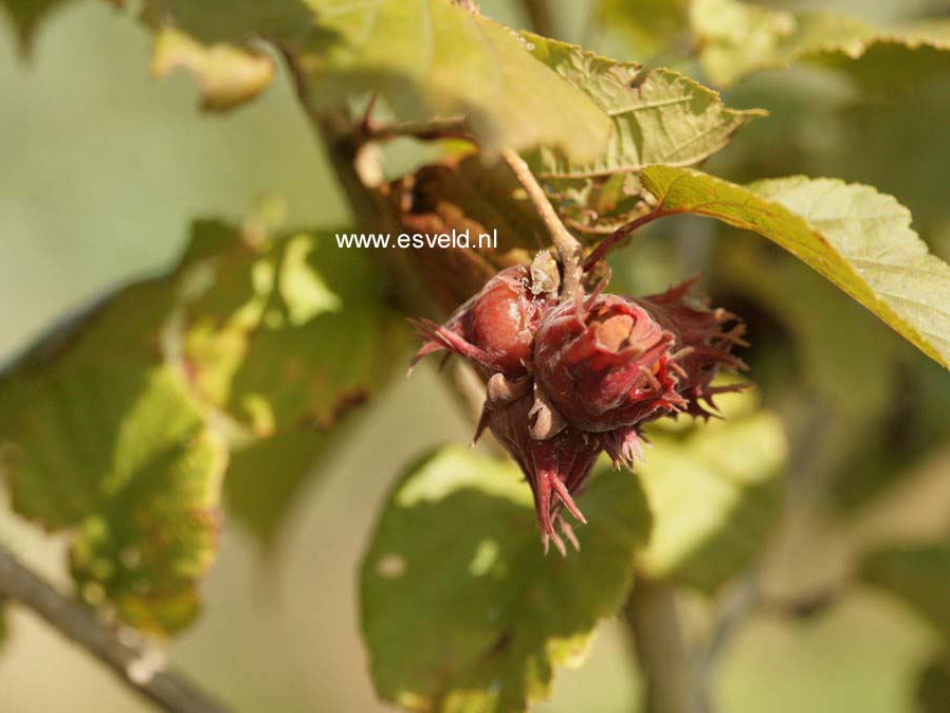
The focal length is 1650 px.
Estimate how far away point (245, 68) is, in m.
0.331
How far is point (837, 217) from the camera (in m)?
0.281
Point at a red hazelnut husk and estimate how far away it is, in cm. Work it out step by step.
Pixel: (584, 372)
Endpoints: (413, 361), (738, 359)
Span in the image = sqrt((738 - 413)^2 + (361 - 359)^2) = 325 px
True span ≈ 5.5 cm
Depth = focal length * true span / span in the image = 1650 * 5.5 / 325 = 27.9 cm
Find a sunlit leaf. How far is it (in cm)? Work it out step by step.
Pixel: (106, 455)
Endpoints: (57, 330), (175, 627)
Span in the image = sqrt((175 - 57)^2 + (627 - 330)^2) = 320 px
True span ≈ 7.3 cm
Depth = focal length * true span / span in the image = 1650 * 7.3 / 320 = 37.6 cm
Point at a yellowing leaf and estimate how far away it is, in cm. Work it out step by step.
Pixel: (288, 359)
Endpoints: (260, 541), (309, 234)
Span in the image = sqrt((309 - 260)^2 + (541 - 234)^2) = 311 px
True span ≈ 7.2 cm
Depth = focal length * true span / span in the image = 1650 * 7.2 / 311 = 38.2 cm
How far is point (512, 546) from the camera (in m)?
0.345
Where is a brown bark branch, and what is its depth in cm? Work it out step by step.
Pixel: (549, 221)
Endpoints: (510, 148), (580, 284)
Span in the image = sqrt((580 - 510)^2 + (284 - 148)^2) = 153 px
True span ≈ 2.6 cm
Depth = focal length * true span / span in the image = 1650 * 2.6 / 153 = 28.0 cm
